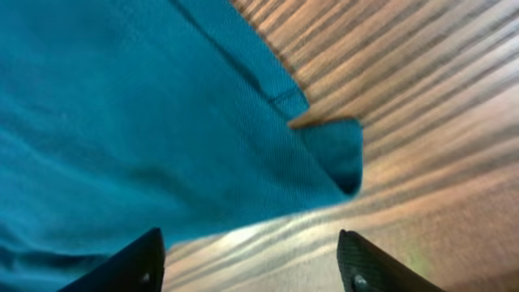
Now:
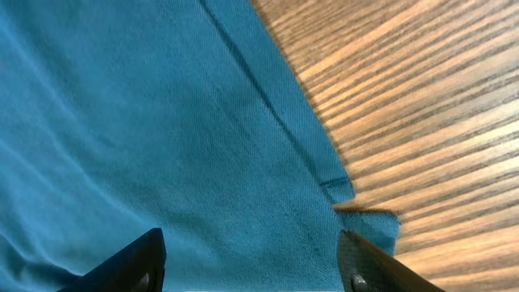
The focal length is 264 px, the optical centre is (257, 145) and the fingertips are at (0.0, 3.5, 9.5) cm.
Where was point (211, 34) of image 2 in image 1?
out of view
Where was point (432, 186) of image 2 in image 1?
[391, 77]
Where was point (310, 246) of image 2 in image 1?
[270, 170]
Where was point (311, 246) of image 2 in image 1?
[271, 170]
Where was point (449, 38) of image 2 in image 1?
out of view
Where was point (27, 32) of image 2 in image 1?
out of view
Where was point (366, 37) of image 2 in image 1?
out of view
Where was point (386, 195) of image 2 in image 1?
[343, 99]
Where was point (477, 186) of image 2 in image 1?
[438, 64]
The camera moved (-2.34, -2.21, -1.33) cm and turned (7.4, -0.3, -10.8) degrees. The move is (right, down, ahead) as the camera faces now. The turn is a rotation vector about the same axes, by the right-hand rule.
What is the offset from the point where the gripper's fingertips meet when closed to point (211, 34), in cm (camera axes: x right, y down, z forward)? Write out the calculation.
In image 1: out of view, so can't triangulate
Depth ~ 12.5 cm
Right of the camera = (x - centre x) * depth / focal length = (211 - 257) * 12.5 / 264 = -2.2 cm
Down from the camera = (y - centre y) * depth / focal length = (34 - 145) * 12.5 / 264 = -5.3 cm
Offset = (right, down, depth) - fingertips = (-2.2, -5.3, 12.5) - (0.0, 3.5, 9.5) = (-2.2, -8.8, 3.0) cm
Would closing now pinch that exact spot? no
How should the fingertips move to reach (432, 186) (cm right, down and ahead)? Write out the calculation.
In image 1: (391, 77)
Lens distortion: small
With the camera's turn undone = (391, 77) rotated by (-7.4, 0.3, 10.8) degrees = (397, 138)
Shift in y = 138 - 186 = -48 px
Pixels from centre = 138 - 145 = -7 px
Depth = (focal length * move down - pixels from centre * move ahead) / shift = (264 * (-2.21) - (-7) * (-1.33)) / (-48) = (-583.44 - 9.31) / (-48) = -592.75 / (-48) = 12.3 cm
Right of the camera ~ 8.3 cm
Down from the camera ~ 2.0 cm
Offset = (right, down, depth) - fingertips = (8.3, 2.0, 12.3) - (0.0, 3.5, 9.5) = (8.3, -1.5, 2.8) cm
Would closing now pinch that exact spot? no
